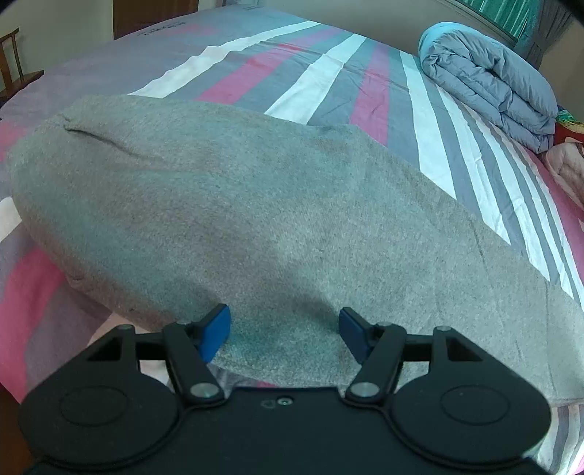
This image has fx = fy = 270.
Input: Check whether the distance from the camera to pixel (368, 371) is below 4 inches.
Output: Yes
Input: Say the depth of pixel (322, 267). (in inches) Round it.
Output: Around 7 inches
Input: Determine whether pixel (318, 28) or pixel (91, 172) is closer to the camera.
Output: Pixel (91, 172)
